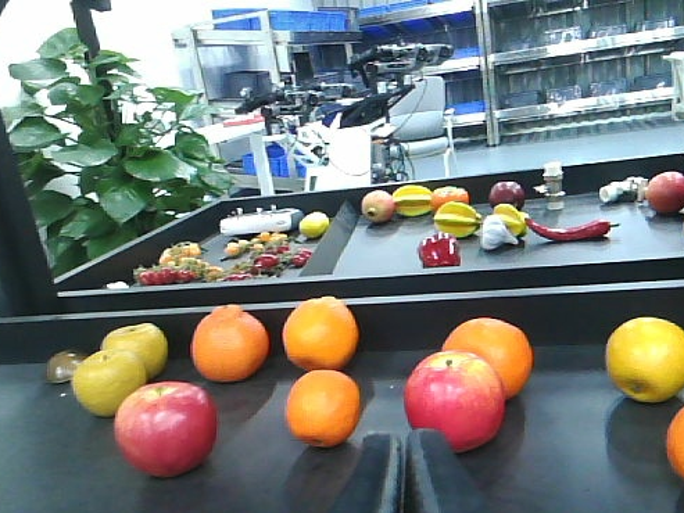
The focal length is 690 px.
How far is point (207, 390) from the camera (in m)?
0.781
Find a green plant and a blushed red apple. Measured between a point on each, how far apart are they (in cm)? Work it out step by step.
Green plant: pixel (118, 142), depth ≈ 250.3 cm
Blushed red apple: pixel (454, 395), depth ≈ 57.8 cm
Difference across the image ≈ 126.0 cm
Depth difference = 250.3 − 57.8 = 192.5 cm
Distance = √(difference across the image² + depth difference²) = √(126.0² + 192.5²) = 230.1 cm
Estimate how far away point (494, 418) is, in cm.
60.0
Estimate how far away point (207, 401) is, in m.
0.686
